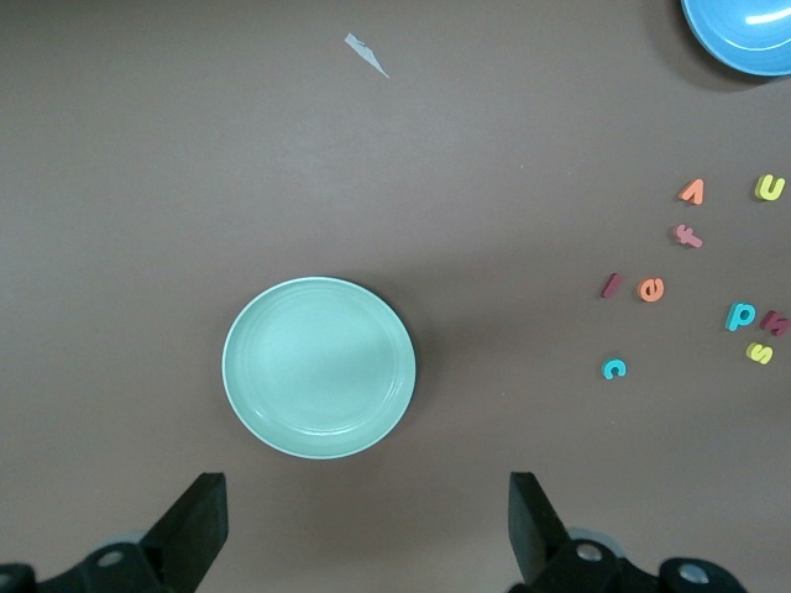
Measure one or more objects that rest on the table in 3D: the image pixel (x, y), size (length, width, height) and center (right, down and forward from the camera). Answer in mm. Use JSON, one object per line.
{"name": "blue plate", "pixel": [314, 367], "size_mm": [194, 190, 20], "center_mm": [-79, 76, 508]}

